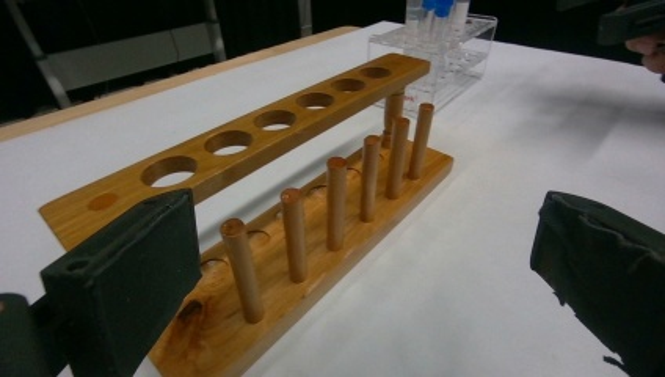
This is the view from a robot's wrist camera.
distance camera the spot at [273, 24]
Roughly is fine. ~2.4 metres.
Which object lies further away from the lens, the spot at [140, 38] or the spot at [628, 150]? The spot at [140, 38].
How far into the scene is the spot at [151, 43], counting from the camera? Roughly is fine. ~1.6 metres.
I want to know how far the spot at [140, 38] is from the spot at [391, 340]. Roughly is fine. ~1.8 metres.
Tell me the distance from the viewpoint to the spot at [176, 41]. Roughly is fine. ~1.7 metres.
